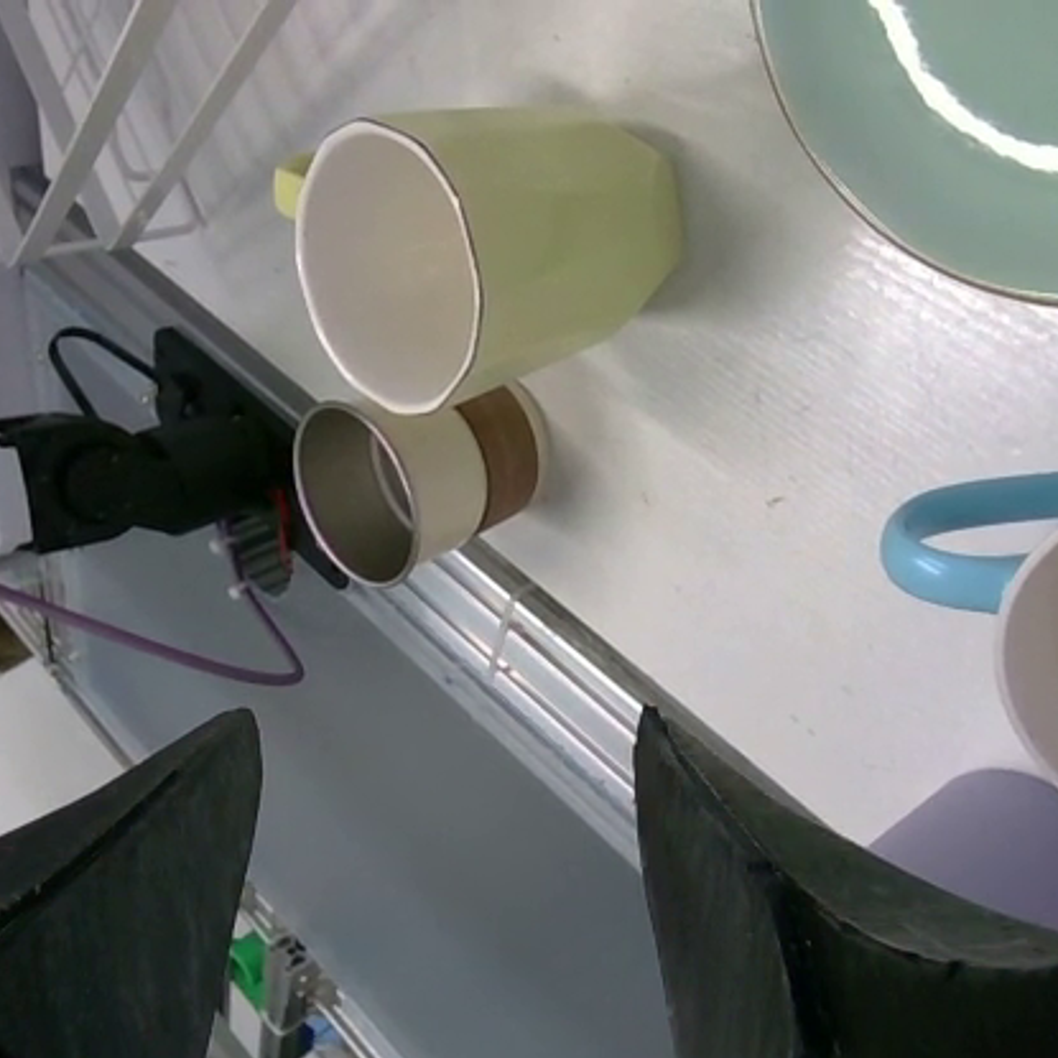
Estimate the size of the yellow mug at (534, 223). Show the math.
Actual span: about 12.5 cm
Endpoints: (305, 291), (674, 183)
Span in the image = sqrt((674 - 305)^2 + (291 - 183)^2) = 384 px
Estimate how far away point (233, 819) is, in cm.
13.2
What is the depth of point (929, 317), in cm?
29.5
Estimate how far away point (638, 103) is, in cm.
33.6
